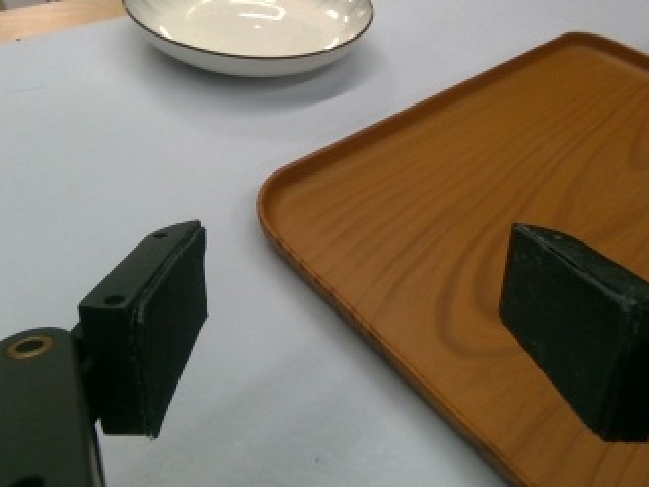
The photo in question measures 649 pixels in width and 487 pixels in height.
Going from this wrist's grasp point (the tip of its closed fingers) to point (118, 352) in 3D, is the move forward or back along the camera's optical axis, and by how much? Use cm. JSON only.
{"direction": "back", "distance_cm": 4.6}

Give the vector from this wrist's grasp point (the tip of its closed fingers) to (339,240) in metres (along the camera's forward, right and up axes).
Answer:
(0.100, 0.001, 0.009)

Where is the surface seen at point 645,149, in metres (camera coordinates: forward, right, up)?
(0.305, 0.219, 0.064)

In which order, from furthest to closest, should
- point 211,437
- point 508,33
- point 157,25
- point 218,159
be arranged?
1. point 508,33
2. point 157,25
3. point 218,159
4. point 211,437

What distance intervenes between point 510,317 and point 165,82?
27.3cm

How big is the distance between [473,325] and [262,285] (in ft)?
0.307

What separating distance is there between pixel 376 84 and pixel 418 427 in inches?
9.59

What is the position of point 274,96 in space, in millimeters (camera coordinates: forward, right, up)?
(296, -34, 99)

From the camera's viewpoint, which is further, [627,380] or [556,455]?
[556,455]

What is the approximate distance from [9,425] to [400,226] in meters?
0.193

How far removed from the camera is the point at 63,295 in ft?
0.593

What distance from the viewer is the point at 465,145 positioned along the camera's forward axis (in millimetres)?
280

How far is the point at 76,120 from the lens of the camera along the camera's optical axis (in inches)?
10.08

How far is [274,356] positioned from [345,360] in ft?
0.094

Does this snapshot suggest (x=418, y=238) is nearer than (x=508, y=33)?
Yes

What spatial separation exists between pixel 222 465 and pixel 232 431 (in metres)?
0.012

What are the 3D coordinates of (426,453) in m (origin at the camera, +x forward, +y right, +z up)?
(0.158, 0.037, -0.075)

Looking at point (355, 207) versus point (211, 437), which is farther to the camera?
point (355, 207)

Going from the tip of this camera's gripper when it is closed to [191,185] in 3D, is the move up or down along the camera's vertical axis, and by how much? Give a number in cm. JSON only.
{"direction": "up", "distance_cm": 3.8}

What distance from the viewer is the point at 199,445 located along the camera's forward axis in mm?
150

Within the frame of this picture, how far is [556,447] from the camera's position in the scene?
0.161 meters

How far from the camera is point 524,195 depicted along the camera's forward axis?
255mm

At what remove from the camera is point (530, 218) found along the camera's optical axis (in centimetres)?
24.3

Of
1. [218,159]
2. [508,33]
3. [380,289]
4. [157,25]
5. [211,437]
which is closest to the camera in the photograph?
[211,437]

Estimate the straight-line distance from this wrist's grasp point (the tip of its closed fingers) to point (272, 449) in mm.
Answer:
79

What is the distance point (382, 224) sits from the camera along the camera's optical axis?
0.737 ft

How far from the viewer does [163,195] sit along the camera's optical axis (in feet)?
0.737
